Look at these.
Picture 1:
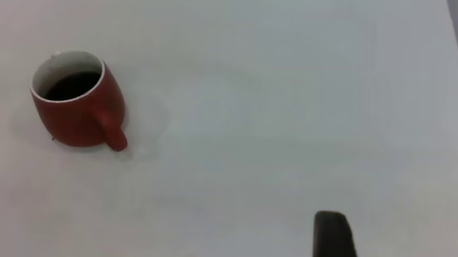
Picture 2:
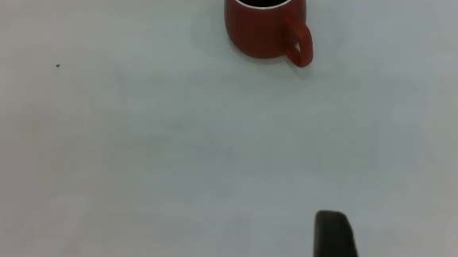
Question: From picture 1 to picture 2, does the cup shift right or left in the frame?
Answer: Right

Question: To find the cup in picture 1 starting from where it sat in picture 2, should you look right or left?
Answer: Left

